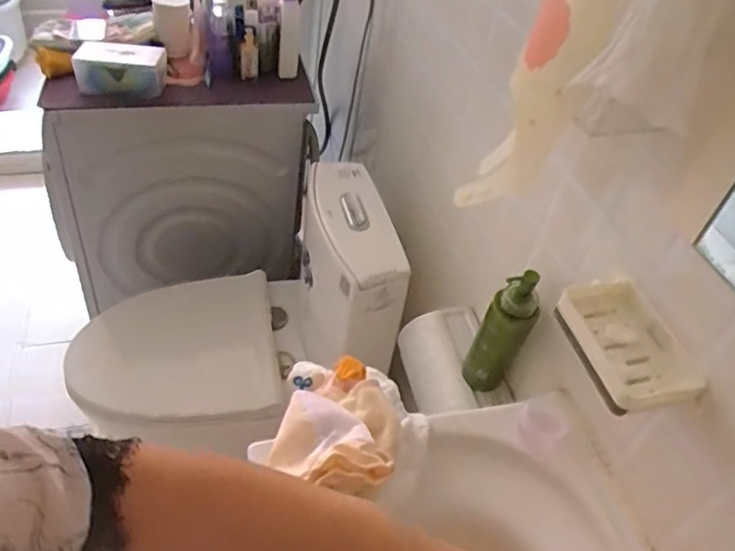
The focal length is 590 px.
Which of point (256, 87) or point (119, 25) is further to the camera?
point (256, 87)

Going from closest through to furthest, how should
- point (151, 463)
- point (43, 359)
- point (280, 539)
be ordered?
point (151, 463)
point (280, 539)
point (43, 359)

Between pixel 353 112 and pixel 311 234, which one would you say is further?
pixel 353 112

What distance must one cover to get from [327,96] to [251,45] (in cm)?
69.8

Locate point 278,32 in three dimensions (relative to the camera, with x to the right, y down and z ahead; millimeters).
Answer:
(-198, -538, 1267)

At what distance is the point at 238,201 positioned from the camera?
1.485 m

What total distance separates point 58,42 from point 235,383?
141.9cm

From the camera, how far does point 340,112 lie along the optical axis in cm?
192.6

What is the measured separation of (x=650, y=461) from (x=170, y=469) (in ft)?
1.753

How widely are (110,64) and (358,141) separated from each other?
0.925 metres

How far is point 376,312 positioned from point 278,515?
2.429 ft

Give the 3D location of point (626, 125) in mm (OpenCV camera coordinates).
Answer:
(241, -141, 568)

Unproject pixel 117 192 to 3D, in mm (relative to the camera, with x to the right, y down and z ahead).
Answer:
(-589, -194, 1342)

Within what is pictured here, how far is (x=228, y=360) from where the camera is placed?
2162 mm

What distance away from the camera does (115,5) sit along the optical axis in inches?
46.43

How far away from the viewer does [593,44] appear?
57.3 centimetres

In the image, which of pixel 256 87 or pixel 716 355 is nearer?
pixel 716 355

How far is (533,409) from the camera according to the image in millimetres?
796

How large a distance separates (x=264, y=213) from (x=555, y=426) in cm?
98.4

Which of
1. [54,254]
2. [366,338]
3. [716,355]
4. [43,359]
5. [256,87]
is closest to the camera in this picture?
[716,355]

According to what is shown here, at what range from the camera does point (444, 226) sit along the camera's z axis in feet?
4.550

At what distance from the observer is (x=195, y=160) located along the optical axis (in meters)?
1.317

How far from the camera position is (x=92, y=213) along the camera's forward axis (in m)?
1.382
